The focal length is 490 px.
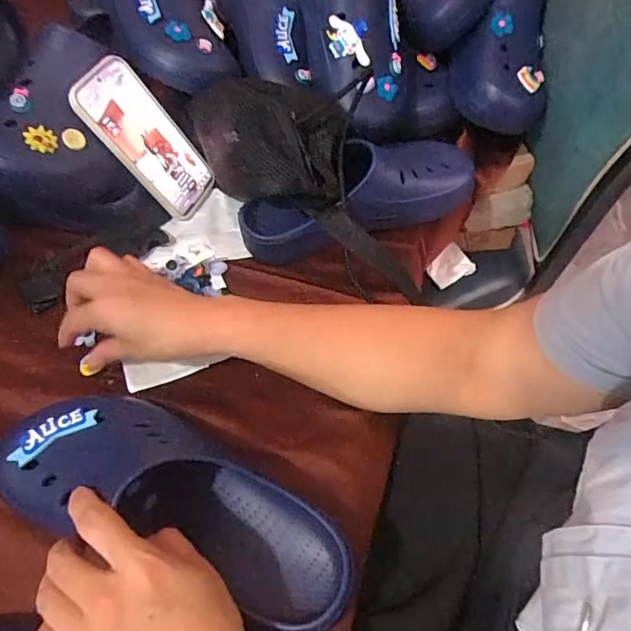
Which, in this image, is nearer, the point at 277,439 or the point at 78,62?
the point at 277,439

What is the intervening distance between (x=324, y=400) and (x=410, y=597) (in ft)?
0.561

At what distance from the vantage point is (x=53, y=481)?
13.71 inches

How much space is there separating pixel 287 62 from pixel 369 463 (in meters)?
0.461

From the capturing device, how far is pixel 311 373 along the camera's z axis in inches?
16.06

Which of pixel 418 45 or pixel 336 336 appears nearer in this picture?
pixel 336 336

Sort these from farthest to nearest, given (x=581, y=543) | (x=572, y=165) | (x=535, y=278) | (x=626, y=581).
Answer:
1. (x=535, y=278)
2. (x=572, y=165)
3. (x=581, y=543)
4. (x=626, y=581)

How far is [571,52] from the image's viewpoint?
55.8 cm

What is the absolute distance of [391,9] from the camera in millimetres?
540

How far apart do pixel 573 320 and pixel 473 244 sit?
0.441 meters

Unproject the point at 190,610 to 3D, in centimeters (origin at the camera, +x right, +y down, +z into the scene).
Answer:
(-6.8, 16.0, 26.7)

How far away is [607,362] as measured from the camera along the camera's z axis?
0.296 metres

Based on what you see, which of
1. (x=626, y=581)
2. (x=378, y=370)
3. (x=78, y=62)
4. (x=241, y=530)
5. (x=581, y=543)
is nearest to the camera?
(x=626, y=581)

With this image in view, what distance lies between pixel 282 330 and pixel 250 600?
19.6 cm

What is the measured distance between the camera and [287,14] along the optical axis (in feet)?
1.873

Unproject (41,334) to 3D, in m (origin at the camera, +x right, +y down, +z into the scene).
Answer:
(-0.269, 0.018, 0.482)

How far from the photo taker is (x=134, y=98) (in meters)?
0.518

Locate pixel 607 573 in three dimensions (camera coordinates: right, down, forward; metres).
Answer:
(0.134, 0.119, 0.226)

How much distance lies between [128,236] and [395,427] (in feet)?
1.142

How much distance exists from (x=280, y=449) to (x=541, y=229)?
0.497 m

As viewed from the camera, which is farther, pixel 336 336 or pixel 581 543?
pixel 336 336

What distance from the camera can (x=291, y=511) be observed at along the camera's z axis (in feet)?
1.193

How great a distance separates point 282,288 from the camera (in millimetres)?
505
